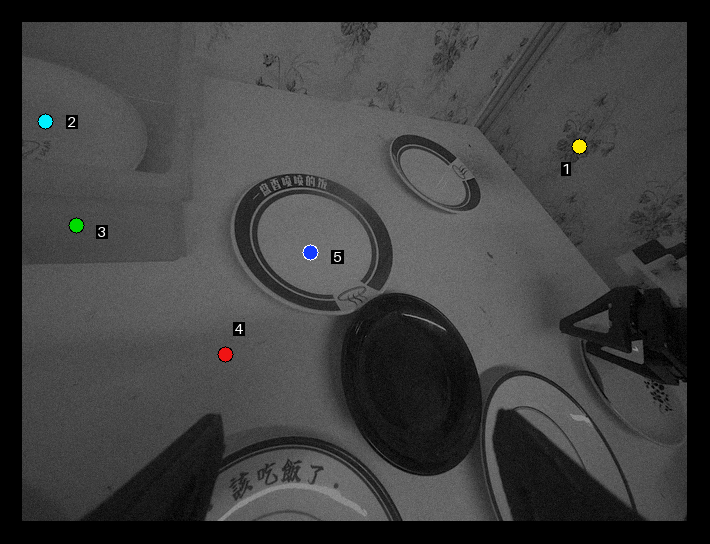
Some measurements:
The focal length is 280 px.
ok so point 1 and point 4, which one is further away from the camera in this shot point 1
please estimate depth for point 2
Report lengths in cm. 26.8
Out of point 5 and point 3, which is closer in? point 3
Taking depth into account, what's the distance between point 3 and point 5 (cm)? 18.2
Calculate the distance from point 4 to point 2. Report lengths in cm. 27.1
